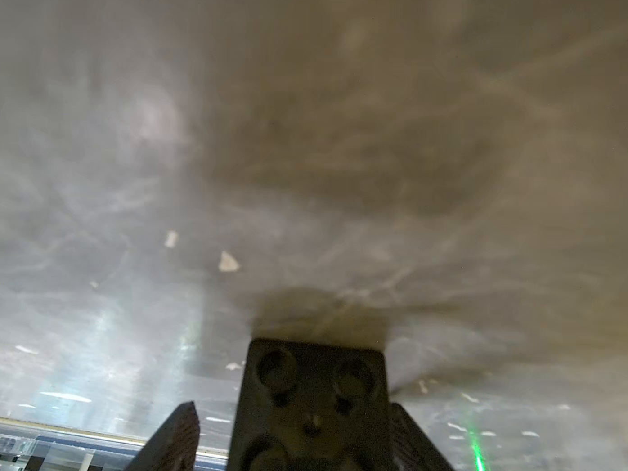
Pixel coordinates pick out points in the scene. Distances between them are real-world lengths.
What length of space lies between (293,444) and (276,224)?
0.047 meters

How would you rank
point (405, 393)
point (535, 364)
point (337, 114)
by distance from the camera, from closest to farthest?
point (337, 114), point (535, 364), point (405, 393)

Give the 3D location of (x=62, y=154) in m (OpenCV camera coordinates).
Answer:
(-0.035, -0.011, 0.040)

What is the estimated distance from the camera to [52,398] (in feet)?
0.524

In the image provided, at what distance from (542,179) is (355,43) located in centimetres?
2.8

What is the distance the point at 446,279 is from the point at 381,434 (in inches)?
1.39

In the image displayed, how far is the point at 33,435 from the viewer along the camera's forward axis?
264mm

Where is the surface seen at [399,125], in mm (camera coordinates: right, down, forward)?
(9, -11, 36)

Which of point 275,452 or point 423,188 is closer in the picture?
point 423,188

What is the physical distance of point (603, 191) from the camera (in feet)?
0.134

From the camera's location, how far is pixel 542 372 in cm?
8.0

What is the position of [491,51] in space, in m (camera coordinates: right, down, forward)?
(0.016, -0.016, 0.030)

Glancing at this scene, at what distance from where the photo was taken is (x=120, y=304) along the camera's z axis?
70 millimetres

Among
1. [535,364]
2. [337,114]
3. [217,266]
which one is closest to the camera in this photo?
[337,114]

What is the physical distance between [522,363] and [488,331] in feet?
0.063

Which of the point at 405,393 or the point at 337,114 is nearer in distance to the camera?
the point at 337,114

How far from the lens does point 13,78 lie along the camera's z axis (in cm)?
3.2

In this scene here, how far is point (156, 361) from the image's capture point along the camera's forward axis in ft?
0.318

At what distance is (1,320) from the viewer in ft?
0.274

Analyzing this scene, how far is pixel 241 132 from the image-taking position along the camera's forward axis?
37mm

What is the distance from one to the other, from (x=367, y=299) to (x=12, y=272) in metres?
0.080

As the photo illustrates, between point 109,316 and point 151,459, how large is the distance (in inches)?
1.36
